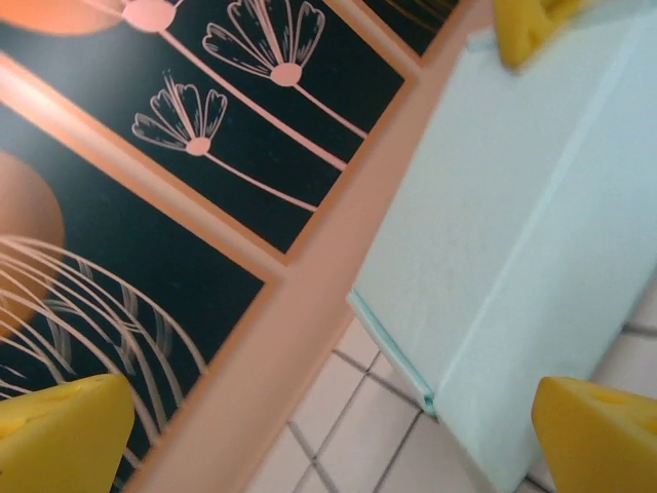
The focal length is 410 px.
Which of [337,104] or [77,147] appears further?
[337,104]

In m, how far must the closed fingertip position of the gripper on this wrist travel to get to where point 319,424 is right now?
0.37

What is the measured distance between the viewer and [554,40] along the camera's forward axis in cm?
15.0

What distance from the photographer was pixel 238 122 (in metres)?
0.51

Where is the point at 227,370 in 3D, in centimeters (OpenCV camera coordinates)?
(-12.3, 15.1, 50.3)

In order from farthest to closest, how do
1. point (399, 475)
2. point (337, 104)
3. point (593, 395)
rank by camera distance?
point (337, 104) > point (399, 475) > point (593, 395)

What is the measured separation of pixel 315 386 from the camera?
490 mm

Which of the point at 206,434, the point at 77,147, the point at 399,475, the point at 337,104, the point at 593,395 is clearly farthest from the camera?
the point at 337,104

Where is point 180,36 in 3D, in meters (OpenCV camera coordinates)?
(-0.176, -0.256, 0.485)

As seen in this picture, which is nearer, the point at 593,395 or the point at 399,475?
the point at 593,395

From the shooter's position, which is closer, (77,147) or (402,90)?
(77,147)

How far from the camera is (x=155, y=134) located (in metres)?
0.48

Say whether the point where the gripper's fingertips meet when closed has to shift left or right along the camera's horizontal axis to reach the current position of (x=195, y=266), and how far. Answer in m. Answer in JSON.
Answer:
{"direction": "left", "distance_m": 0.160}

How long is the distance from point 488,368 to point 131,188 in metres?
0.45

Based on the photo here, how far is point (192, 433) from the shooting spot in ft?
1.61

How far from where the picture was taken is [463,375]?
145mm

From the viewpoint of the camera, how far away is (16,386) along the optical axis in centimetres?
43.3

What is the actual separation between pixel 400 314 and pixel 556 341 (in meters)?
0.06

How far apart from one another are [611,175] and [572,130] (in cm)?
2.1

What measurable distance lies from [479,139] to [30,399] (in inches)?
6.85

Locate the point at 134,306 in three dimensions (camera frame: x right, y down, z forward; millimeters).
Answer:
(-223, 67, 470)

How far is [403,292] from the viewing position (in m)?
0.19

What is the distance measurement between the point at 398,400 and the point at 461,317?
0.740ft

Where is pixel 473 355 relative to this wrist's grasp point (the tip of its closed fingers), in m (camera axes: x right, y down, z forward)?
(0.051, 0.004, 0.051)

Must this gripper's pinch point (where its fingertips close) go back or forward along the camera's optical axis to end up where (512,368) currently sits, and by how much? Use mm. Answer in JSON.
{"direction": "forward", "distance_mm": 53}

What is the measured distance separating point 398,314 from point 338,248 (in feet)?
1.19

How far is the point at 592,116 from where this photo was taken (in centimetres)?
12.9
